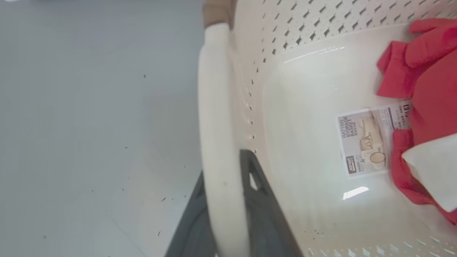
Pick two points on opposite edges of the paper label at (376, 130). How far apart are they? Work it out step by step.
True size ~ 5.5 cm
Edge pixels: (372, 108), (385, 170)
Size in the image = sqrt((385 - 372)**2 + (170 - 108)**2) = 63 px
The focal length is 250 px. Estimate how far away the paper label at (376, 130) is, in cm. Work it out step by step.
Depth = focal length * true size / size in the image = 250 * 5.5 / 63 = 21.8 cm
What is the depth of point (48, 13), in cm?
22.3
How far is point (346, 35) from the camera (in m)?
0.214
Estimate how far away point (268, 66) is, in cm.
21.2
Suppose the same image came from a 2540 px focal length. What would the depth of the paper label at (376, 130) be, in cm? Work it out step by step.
Depth = focal length * true size / size in the image = 2540 * 5.5 / 63 = 221.7 cm
